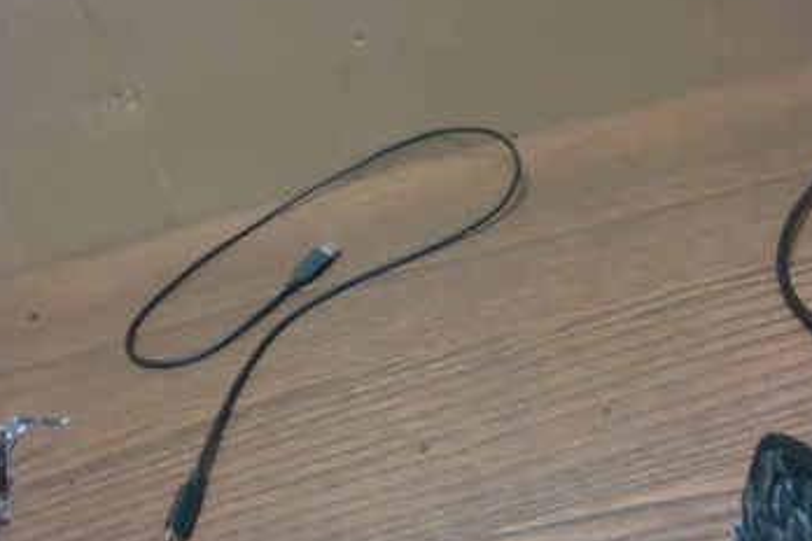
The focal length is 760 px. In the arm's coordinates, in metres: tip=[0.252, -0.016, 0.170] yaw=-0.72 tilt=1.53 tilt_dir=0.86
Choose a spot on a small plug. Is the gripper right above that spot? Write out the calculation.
Small plug: at (323, 255)
Going straight down, the gripper lands: below the picture
Gap right in the picture ≈ -0.094 m
Gap up in the picture ≈ 0.378 m
Picture right, in the arm's axes = (cos(yaw), sin(yaw)) = (cos(-0.72), sin(-0.72)) = (0.752, -0.659)
Picture up, in the arm's axes = (-sin(yaw), cos(yaw)) = (0.659, 0.752)
Move = gap right · picture right + gap up · picture up = -0.094 · (0.752, -0.659) + 0.378 · (0.659, 0.752) = (0.178, 0.346) m
Goal = tip + move = (0.252, -0.016) + (0.178, 0.346) = (0.430, 0.330) m
Length of the move = √(0.178² + 0.346²) = 0.389 m
Lined up (within 0.02 m)? 0.389 ≥ 0.02, so no
